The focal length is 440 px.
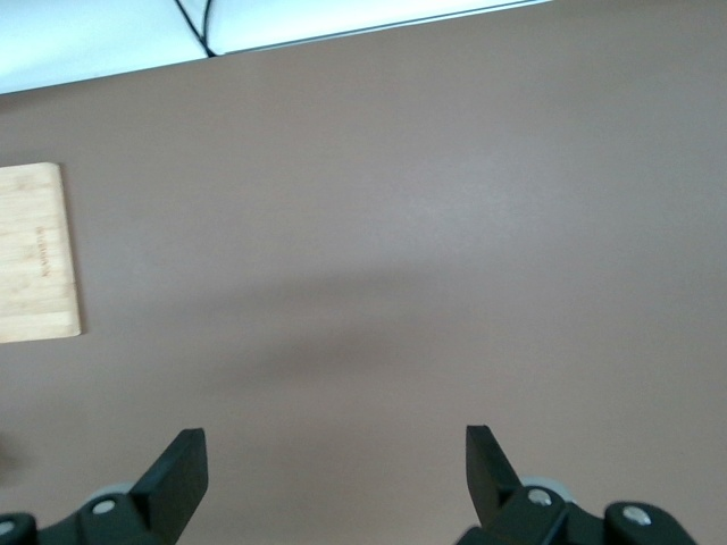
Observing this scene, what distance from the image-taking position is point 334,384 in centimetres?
59.6

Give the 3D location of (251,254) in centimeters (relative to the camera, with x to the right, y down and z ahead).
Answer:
(-15.5, -2.6, 59.3)

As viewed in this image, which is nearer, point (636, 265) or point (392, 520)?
point (636, 265)

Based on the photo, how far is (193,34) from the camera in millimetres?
564

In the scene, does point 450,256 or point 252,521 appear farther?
point 252,521

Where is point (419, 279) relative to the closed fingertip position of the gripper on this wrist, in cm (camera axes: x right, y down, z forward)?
(8.1, -5.2, 41.4)

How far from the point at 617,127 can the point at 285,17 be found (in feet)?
1.445

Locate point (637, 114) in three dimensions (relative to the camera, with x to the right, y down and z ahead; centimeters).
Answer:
(33.8, -19.9, 54.2)

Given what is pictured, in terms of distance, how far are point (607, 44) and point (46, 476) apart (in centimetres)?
96.8

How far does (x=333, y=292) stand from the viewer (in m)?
0.587

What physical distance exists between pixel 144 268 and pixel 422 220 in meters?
0.385

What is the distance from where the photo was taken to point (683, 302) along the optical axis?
552 millimetres

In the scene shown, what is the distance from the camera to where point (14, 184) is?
0.597 metres

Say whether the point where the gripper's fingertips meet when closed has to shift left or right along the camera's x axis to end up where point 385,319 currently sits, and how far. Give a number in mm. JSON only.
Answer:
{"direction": "right", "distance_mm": 36}

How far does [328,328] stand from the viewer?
59.1cm

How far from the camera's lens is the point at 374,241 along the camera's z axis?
57.9cm

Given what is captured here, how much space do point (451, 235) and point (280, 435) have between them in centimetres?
35.9

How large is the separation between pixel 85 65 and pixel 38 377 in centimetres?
44.4

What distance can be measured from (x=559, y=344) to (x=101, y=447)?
2.153 ft

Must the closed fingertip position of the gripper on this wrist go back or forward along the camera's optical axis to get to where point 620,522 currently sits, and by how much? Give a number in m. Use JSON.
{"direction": "back", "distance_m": 0.070}

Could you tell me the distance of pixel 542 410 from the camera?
1.889 ft

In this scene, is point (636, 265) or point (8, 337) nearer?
point (636, 265)

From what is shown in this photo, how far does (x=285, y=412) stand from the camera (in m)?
0.604

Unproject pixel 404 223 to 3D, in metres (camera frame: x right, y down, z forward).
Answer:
(0.050, -0.067, 0.574)

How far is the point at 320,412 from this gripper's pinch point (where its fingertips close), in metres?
0.458
